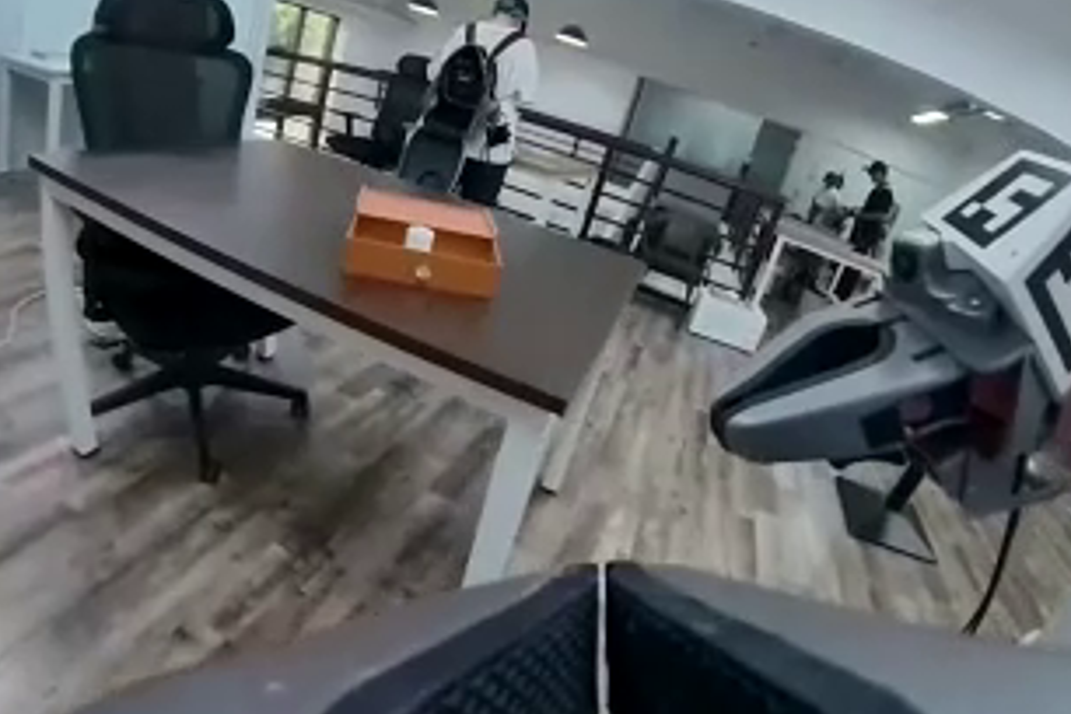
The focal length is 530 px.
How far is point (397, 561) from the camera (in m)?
1.185
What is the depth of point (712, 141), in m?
5.173
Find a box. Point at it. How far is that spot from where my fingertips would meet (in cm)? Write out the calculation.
Where the fingertips would meet: at (622, 552), depth ≈ 11.0 cm
Box: at (463, 239), depth ≈ 92.5 cm
Forward = object depth - fingertip depth = 92.5 - 11.0 = 81.5 cm
Right of the fingertips ≈ -22.8 cm
Down from the fingertips ≈ -17.8 cm
Total distance = √(forward² + right² + down²) = √(81.5² + (-22.8)² + (-17.8)²) = 86.5 cm
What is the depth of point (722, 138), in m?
5.136
